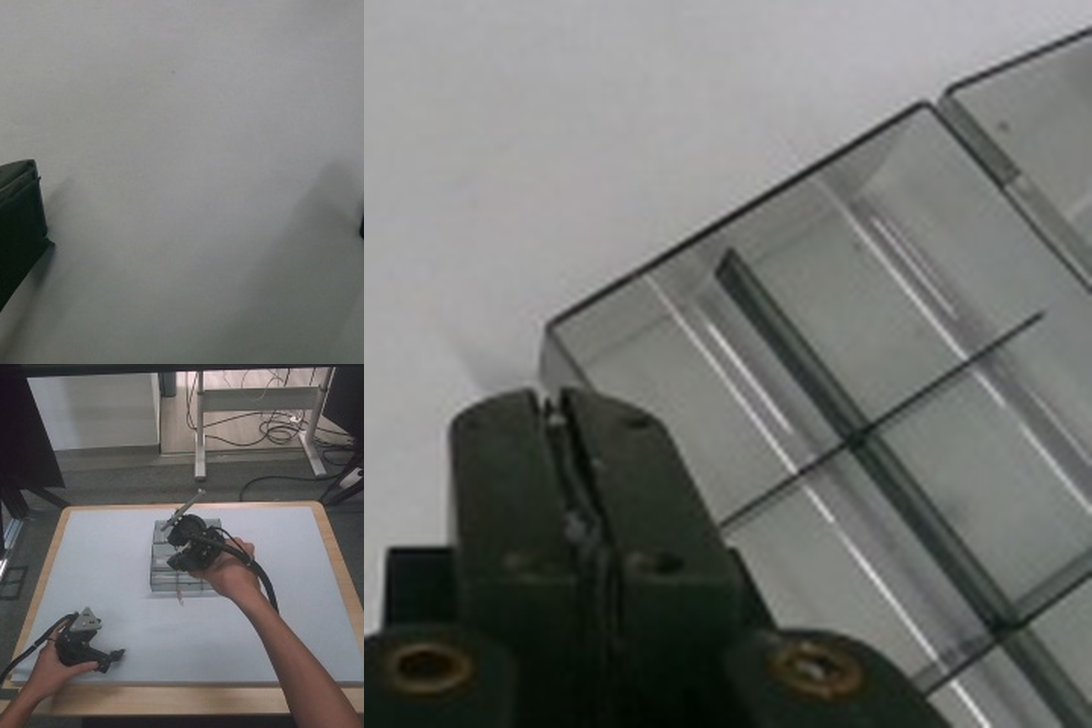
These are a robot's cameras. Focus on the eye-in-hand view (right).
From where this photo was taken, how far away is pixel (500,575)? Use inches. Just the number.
3.1
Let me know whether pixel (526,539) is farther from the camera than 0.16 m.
No.
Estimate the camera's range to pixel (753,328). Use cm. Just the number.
32.9
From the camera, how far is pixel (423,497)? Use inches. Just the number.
11.5
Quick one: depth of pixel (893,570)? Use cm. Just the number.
31.6
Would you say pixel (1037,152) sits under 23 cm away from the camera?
No.
